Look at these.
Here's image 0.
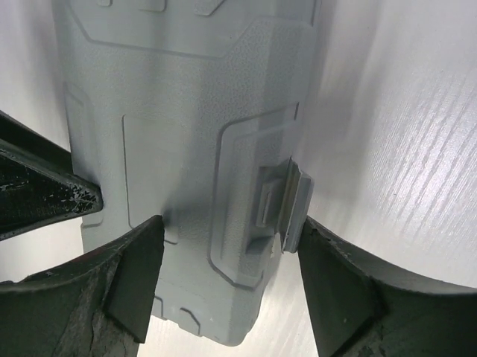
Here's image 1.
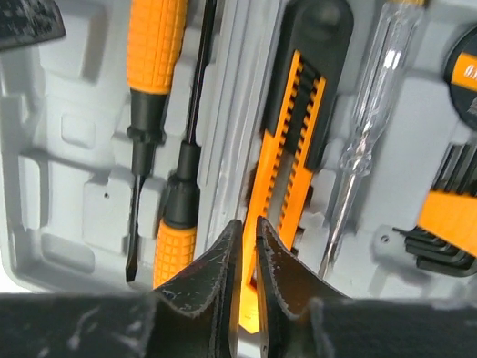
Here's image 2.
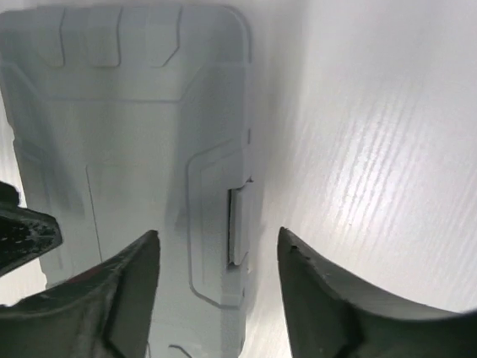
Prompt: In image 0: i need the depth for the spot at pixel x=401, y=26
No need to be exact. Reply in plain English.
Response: The spot at pixel x=401, y=26 has a depth from the camera of 12cm.

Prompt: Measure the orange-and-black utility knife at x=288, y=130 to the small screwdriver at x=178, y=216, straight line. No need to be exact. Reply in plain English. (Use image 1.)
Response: From the orange-and-black utility knife at x=288, y=130 to the small screwdriver at x=178, y=216 it is 7cm.

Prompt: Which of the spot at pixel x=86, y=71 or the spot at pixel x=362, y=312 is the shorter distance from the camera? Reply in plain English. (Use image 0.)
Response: Looking at the spot at pixel x=86, y=71 and the spot at pixel x=362, y=312, what sits nearer the lens is the spot at pixel x=362, y=312.

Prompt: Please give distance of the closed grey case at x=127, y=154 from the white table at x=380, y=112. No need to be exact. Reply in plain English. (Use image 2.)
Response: The segment joining the closed grey case at x=127, y=154 and the white table at x=380, y=112 has a length of 13cm.

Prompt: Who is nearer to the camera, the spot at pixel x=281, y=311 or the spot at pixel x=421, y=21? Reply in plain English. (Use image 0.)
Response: Of the spot at pixel x=281, y=311 and the spot at pixel x=421, y=21, the camera is closer to the spot at pixel x=421, y=21.

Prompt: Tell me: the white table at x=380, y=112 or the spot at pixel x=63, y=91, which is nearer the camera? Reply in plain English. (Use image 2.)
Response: Of the white table at x=380, y=112 and the spot at pixel x=63, y=91, the shallower in depth is the spot at pixel x=63, y=91.

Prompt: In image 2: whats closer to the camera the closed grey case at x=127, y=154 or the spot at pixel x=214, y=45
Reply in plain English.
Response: When the closed grey case at x=127, y=154 and the spot at pixel x=214, y=45 are compared by distance to the camera, the closer is the spot at pixel x=214, y=45.

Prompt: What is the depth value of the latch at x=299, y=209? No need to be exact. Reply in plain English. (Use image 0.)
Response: The distance between the lens and the latch at x=299, y=209 is 13cm.

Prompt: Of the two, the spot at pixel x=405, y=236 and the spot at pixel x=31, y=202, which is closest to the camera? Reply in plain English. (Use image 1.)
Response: Between the spot at pixel x=405, y=236 and the spot at pixel x=31, y=202, the one closer to the camera is the spot at pixel x=405, y=236.

